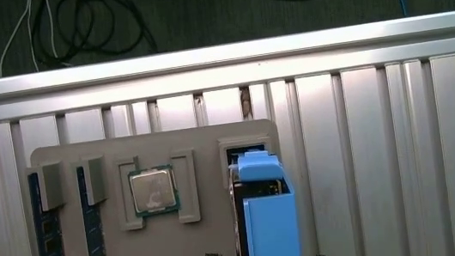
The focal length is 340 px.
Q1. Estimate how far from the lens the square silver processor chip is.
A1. Approx. 27cm

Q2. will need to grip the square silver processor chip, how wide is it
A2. Approx. 3cm

